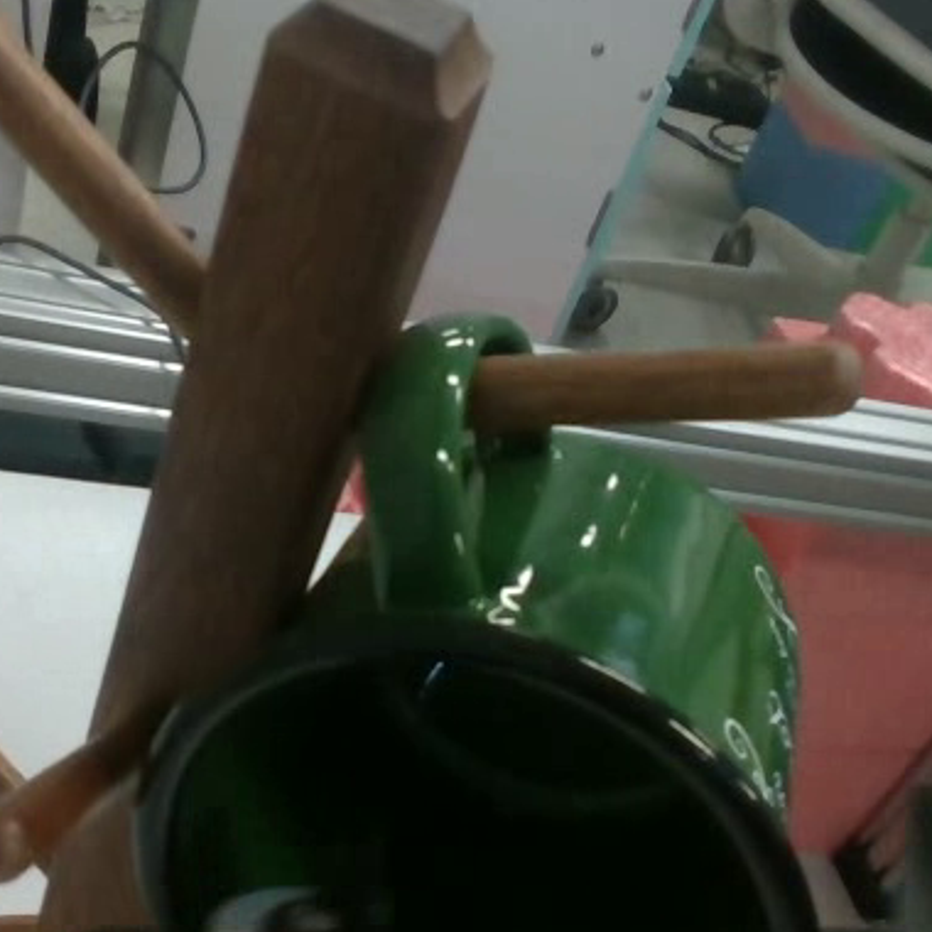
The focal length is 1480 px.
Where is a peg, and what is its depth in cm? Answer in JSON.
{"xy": [665, 383], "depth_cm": 18.5}
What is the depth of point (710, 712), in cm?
19.0
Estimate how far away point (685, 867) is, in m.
0.230
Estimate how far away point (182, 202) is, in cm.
98.6
